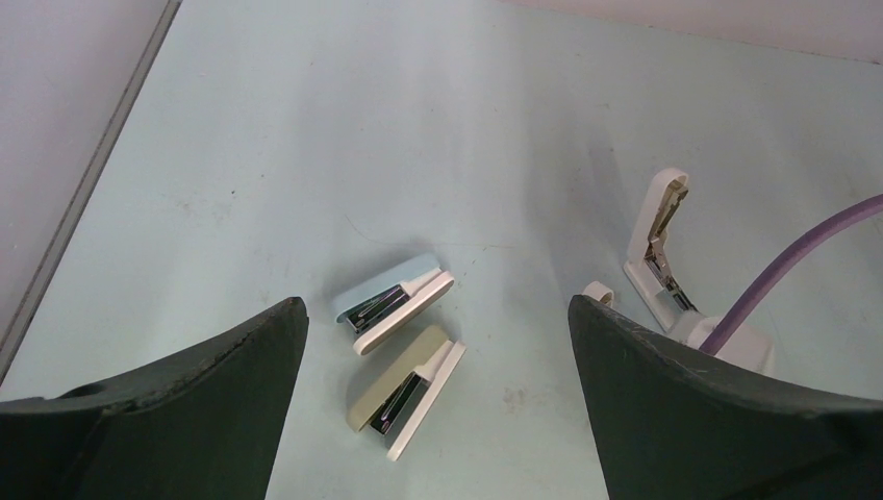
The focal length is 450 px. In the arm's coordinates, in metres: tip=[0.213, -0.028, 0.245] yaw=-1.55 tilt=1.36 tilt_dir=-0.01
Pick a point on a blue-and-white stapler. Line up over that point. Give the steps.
Blue-and-white stapler: at (389, 302)
Spot straight below the gripper: (401, 405)
Offset right in the image ≈ -0.013 m
Offset up in the image ≈ 0.082 m
Image right, in the arm's axes = (cos(yaw), sin(yaw)) = (cos(-1.55), sin(-1.55)) = (0.021, -1.000)
Image up, in the arm's axes = (-sin(yaw), cos(yaw)) = (1.000, 0.021)
Move = offset right × image right + offset up × image up = -0.013 × (0.021, -1.000) + 0.082 × (1.000, 0.021) = (0.082, 0.015) m
New position = tip + move = (0.213, -0.028) + (0.082, 0.015) = (0.295, -0.013) m
Length of the move = √(0.082² + 0.015²) = 0.083 m
Already lined up (within 0.02 m)? 0.083 ≥ 0.02, so no
